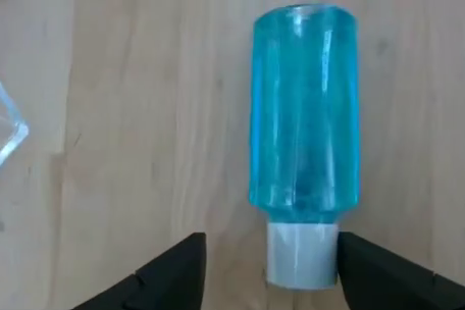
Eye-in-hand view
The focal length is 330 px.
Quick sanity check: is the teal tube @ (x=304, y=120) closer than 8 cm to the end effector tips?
yes
